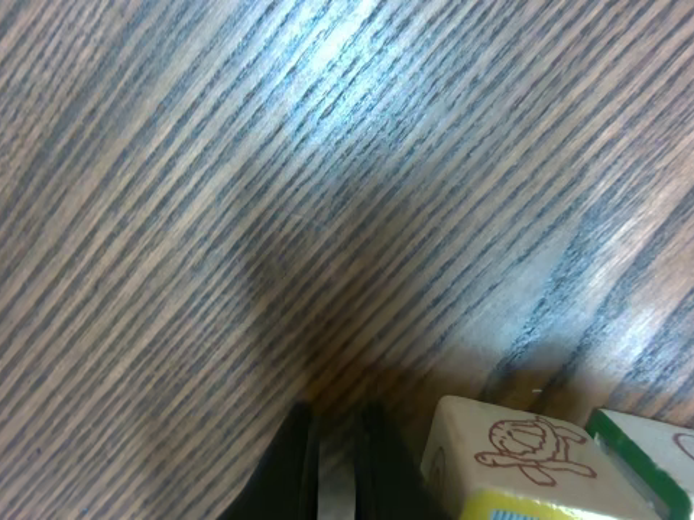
1. Give me the range from the camera to the point at (402, 306). In cm, please.
9.4 cm
2. What's the distance to the point at (434, 239) from the camera position? In cm, please.
9.2 cm
3. The point at (323, 265) is how far from the camera? In cm, please.
9.4 cm
4. camera to the point at (321, 208) distance pls
In cm, please.
9.2 cm
5. Measure the point at (434, 239) to the point at (294, 458), straight line. In cm, please.
4.7 cm
6. what's the gap in depth from the point at (294, 458) to the point at (151, 270)
In cm, please.
2.6 cm
7. Depth of the point at (180, 26) from the viewer? In cm, please.
8.9 cm
